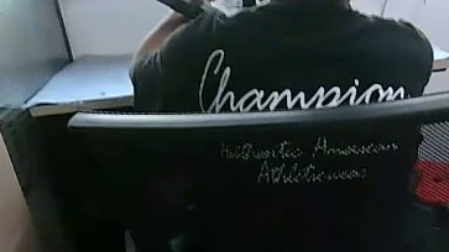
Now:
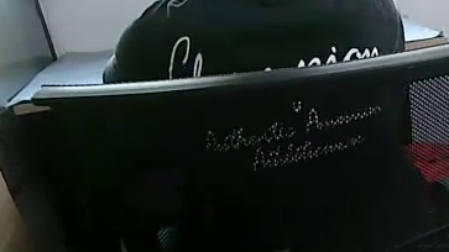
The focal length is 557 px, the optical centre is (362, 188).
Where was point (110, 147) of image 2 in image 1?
[136, 168]
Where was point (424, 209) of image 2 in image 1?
[430, 236]
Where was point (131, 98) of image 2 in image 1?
[160, 124]
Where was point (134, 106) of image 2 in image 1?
[161, 132]
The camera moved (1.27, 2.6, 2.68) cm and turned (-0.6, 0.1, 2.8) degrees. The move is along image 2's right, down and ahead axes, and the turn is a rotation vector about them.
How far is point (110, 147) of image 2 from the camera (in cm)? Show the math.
Same point in image 1: (136, 168)
Lens distortion: small
With the camera's turn undone = (136, 168) rotated by (0.6, -0.1, -2.8) degrees = (134, 173)
Disparity in y = 173 - 147 = 26 px
Pixels from centre = 173 - 188 = -15 px
Depth = (focal length * move down - pixels from centre * move ahead) / disparity = (557 * 2.6 - (-15) * 2.68) / 26 = (1448.2 - (-40.2)) / 26 = 1488.4 / 26 = 57.2 cm
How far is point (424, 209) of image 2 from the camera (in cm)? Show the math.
Same point in image 1: (430, 236)
Lens distortion: small
With the camera's turn undone = (430, 236) rotated by (0.6, -0.1, -2.8) degrees = (431, 227)
Disparity in y = 227 - 209 = 18 px
Pixels from centre = 227 - 188 = 39 px
Depth = (focal length * move down - pixels from centre * move ahead) / disparity = (557 * 2.6 - 39 * 2.68) / 18 = (1448.2 - 104.52) / 18 = 1343.68 / 18 = 74.6 cm
